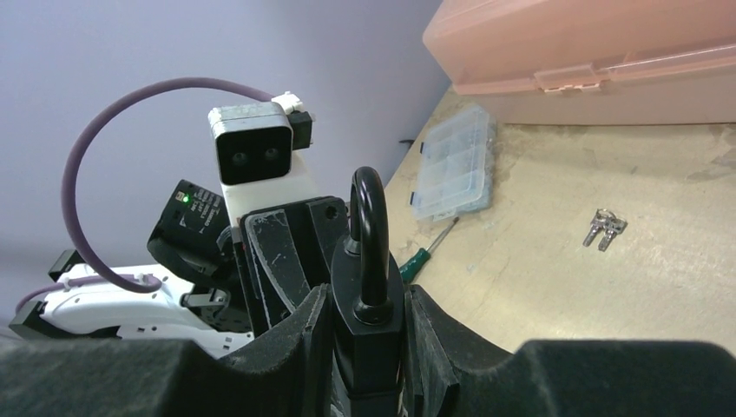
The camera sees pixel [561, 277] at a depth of 43.3 centimeters.
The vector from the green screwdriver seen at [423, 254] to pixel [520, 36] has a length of 33.8 centimeters.
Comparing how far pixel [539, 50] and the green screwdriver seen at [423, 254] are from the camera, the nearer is pixel [539, 50].
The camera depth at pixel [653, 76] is 34.7 centimeters.
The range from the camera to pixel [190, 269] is 28.5 centimeters.
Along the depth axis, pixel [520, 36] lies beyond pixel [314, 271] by 20.9 centimeters.
